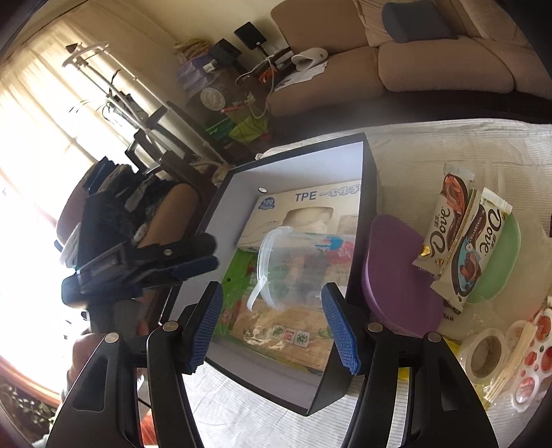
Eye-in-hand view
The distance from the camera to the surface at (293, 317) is 28.8cm.
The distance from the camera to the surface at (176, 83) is 138.6cm.
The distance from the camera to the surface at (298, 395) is 16.7cm.
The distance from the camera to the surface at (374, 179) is 24.9cm.
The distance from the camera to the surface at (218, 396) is 28.0cm.
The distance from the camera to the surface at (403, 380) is 16.2cm.
